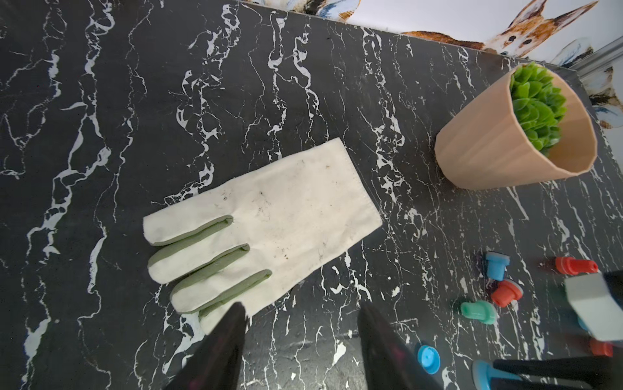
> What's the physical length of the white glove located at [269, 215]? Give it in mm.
Roughly 255 mm at its longest.
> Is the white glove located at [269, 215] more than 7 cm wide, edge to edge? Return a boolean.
True
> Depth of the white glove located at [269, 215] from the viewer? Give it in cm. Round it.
25 cm from the camera.
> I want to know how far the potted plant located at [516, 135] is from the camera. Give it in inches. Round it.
Estimated at 9 in.
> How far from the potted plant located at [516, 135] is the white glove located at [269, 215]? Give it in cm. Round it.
Just about 28 cm.
